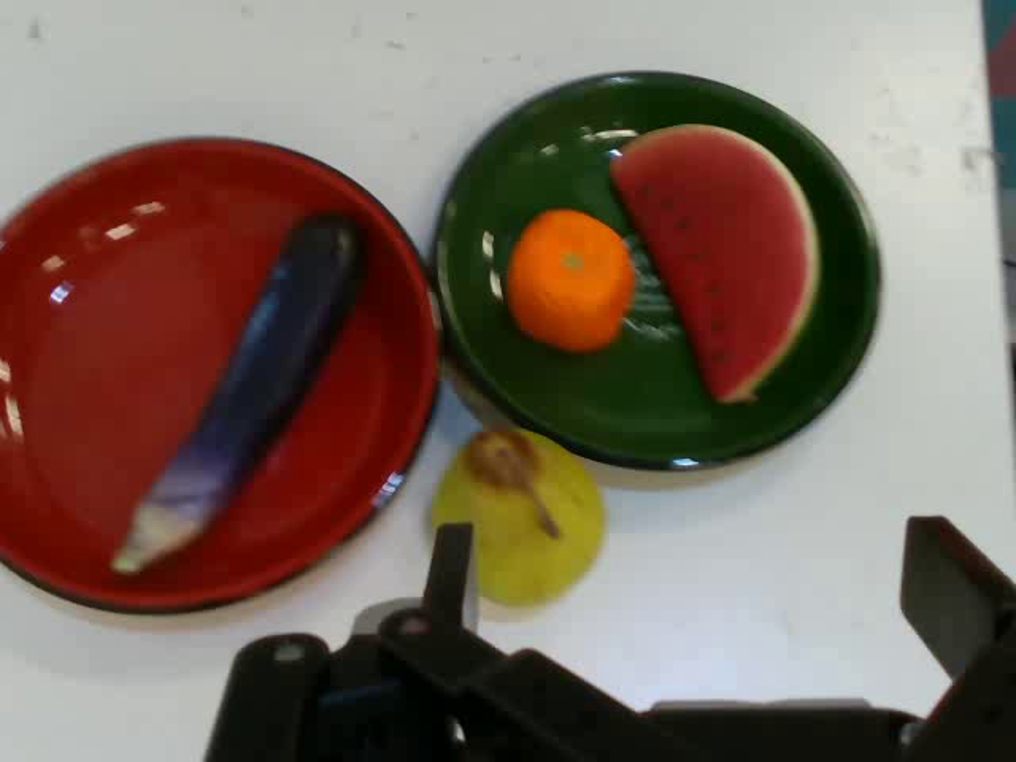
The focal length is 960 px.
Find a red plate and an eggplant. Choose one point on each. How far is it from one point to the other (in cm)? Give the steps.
Red plate: pixel (135, 265), depth ~ 50.6 cm
Eggplant: pixel (315, 278), depth ~ 46.5 cm
Difference in the image plane ~ 10.2 cm
Depth difference = 50.6 - 46.5 = 4.1 cm
Total distance = sqrt(difference in the image plane**2 + depth difference**2) = sqrt(10.2**2 + 4.1**2) = 11.0 cm
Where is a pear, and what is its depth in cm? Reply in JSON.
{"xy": [531, 499], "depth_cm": 37.9}
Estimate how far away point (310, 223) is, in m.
0.48
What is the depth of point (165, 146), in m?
0.49
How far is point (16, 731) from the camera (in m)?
0.43
